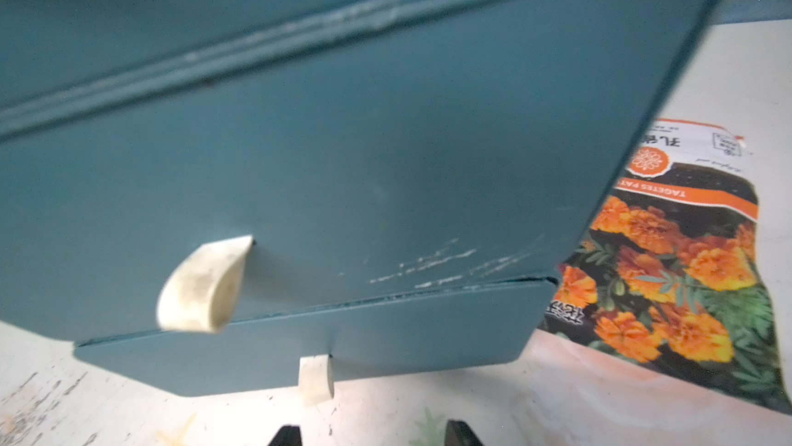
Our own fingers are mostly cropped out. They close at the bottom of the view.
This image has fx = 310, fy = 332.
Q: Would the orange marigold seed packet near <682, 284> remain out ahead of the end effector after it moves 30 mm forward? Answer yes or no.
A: Yes
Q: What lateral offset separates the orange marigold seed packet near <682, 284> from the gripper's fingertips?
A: 162 mm to the right
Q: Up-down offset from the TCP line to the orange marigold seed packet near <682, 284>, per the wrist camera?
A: 6 mm up
